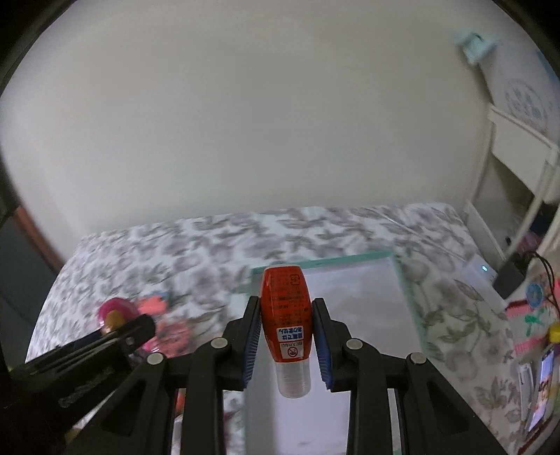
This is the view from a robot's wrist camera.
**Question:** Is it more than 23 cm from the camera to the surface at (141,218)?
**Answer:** Yes

